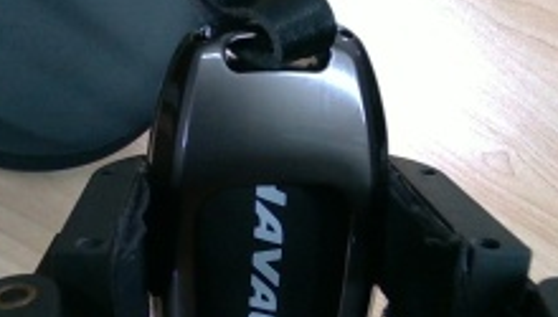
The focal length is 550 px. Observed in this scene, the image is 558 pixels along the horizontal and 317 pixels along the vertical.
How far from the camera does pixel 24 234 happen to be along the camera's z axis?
0.829 ft

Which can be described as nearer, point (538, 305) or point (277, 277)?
point (538, 305)

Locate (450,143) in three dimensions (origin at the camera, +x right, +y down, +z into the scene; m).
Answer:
(0.086, -0.008, 0.292)

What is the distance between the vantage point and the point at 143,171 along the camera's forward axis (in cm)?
9.5

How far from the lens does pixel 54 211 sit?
0.254 metres

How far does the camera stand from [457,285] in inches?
2.90

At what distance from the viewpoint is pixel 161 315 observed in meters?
0.093

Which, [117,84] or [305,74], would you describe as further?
[117,84]

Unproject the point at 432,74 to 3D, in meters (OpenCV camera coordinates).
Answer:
(0.075, -0.041, 0.284)

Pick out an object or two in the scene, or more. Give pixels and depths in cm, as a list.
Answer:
- glossy black car key fob (262, 254): 9.1 cm

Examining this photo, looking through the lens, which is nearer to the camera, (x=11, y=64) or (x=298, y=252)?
(x=298, y=252)

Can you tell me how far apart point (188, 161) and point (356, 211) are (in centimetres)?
2.8

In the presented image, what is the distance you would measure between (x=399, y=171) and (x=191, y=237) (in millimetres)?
38

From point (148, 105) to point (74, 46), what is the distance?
0.042 m

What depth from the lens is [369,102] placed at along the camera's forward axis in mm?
91

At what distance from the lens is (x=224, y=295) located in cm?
9.2

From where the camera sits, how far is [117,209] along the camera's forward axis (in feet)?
0.263

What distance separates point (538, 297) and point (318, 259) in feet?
0.110
